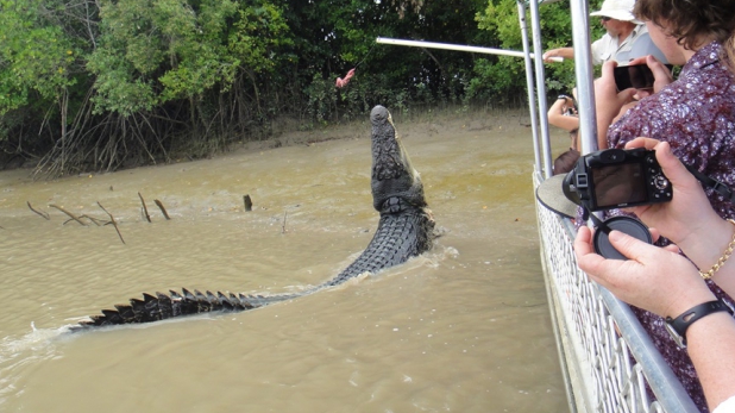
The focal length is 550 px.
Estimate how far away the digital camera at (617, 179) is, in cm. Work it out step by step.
Opposite edges: (563, 193), (668, 179)
Actual size ≈ 19.9 cm
Size in pixels = √((668 − 563)² + (193 − 179)²) = 106 px
Distance = focal length × actual size / size in pixels = 550 × 19.9 / 106 = 103.3 cm
